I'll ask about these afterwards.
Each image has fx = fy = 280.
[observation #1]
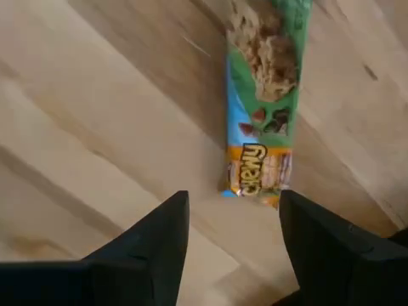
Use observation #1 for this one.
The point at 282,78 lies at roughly 123 millimeters from the camera.
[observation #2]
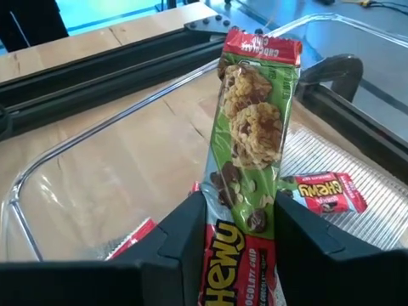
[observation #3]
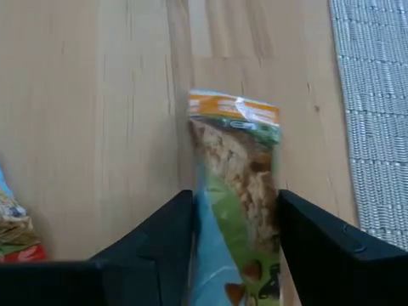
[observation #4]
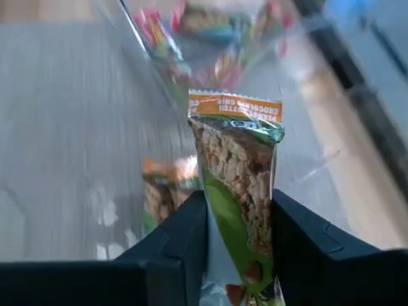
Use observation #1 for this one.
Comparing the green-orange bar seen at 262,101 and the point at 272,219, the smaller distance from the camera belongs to the green-orange bar seen at 262,101.
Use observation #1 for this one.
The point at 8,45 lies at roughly 134 millimeters from the camera.
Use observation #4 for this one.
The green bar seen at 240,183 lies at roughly 90 millimeters from the camera.
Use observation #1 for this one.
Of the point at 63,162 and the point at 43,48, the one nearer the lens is the point at 43,48.
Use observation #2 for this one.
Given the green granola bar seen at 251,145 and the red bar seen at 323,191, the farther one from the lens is the red bar.
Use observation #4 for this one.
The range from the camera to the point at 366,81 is 317 millimeters.
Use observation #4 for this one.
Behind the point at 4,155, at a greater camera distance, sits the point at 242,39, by 71 millimeters.
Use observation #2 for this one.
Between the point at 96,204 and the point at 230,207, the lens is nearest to the point at 230,207.
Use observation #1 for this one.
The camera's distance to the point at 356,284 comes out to 56 millimeters.
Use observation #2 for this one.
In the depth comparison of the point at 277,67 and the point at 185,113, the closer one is the point at 277,67.
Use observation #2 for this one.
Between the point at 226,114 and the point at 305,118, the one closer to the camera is the point at 226,114.
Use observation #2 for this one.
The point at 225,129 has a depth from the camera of 106 millimeters.
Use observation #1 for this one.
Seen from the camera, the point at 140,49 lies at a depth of 134 millimeters.
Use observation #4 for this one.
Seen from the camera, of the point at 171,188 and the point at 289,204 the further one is the point at 171,188.
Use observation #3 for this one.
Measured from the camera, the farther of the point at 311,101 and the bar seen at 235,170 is the point at 311,101.
